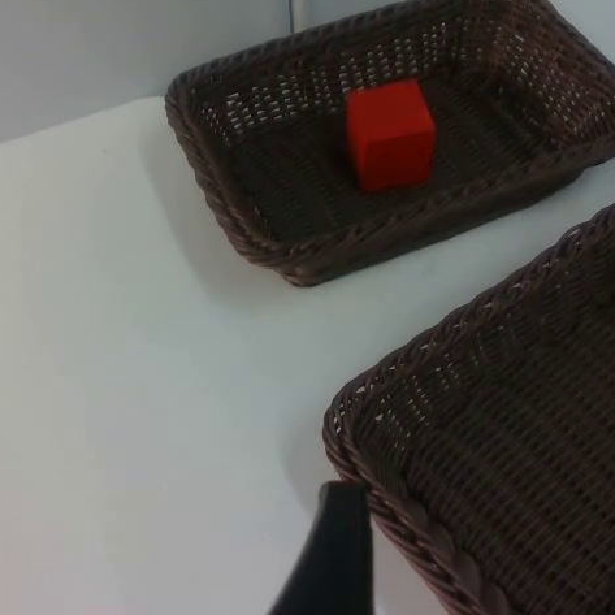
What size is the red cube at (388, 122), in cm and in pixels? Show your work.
Physical size ≈ 6.8 cm
Opposite edges: (381, 88), (403, 185)
Size in pixels = sqrt((403 - 381)^2 + (185 - 88)^2) = 99 px
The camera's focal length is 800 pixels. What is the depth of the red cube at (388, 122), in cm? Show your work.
Distance = focal length * physical size / size in pixels = 800 * 6.8 / 99 = 54.9 cm
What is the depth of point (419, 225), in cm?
49.3
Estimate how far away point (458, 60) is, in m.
0.631
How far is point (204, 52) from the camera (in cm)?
64.7
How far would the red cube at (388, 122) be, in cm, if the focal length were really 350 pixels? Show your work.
Distance = focal length * physical size / size in pixels = 350 * 6.8 / 99 = 24.0 cm
